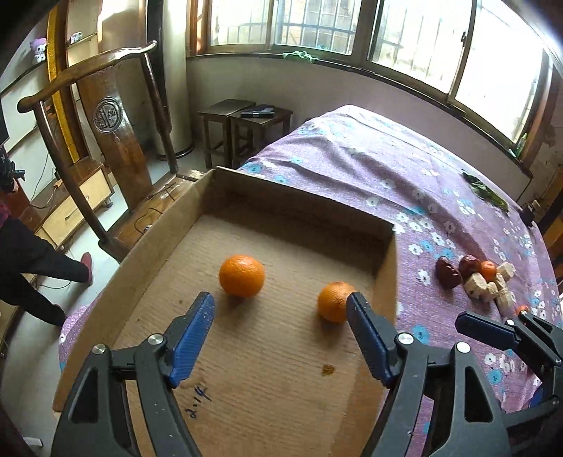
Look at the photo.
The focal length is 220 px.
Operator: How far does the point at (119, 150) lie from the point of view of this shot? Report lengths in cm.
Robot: 45.1
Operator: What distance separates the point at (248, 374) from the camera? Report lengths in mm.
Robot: 134
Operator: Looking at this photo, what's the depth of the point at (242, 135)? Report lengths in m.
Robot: 1.451
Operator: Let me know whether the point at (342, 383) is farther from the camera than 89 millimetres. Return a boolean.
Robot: true
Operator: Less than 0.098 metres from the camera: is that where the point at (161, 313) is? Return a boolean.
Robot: false
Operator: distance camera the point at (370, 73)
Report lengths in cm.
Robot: 90.4
